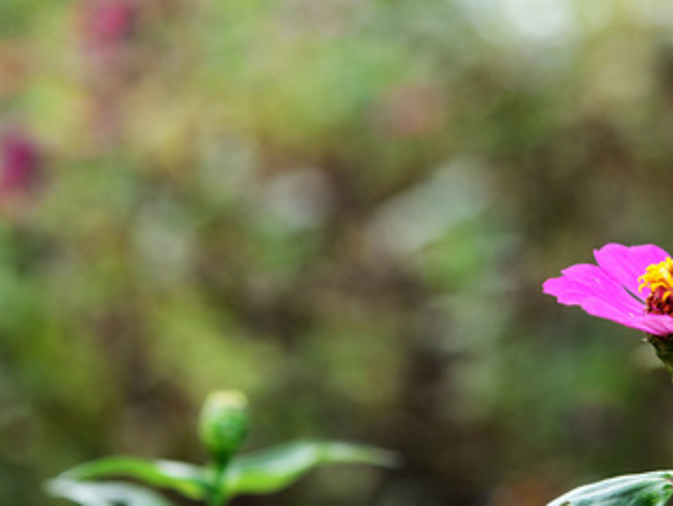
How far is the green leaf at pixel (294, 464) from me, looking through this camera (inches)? about 15.4 inches
